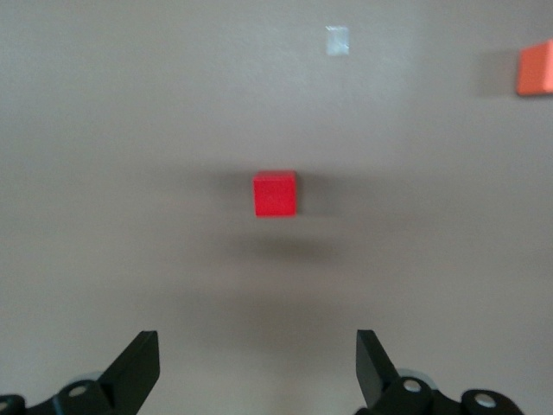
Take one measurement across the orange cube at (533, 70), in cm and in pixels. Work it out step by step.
True size ≈ 5.3 cm
Edges: (533, 45), (533, 95)
Size in pixels = 95 - 45 = 50 px
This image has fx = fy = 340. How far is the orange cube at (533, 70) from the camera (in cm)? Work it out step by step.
Depth = focal length × true size / size in pixels = 340 × 5.3 / 50 = 36.0 cm
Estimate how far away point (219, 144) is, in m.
0.431
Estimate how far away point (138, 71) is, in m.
0.412
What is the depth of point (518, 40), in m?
0.375
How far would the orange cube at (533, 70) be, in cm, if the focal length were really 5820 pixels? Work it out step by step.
Depth = focal length × true size / size in pixels = 5820 × 5.3 / 50 = 616.9 cm
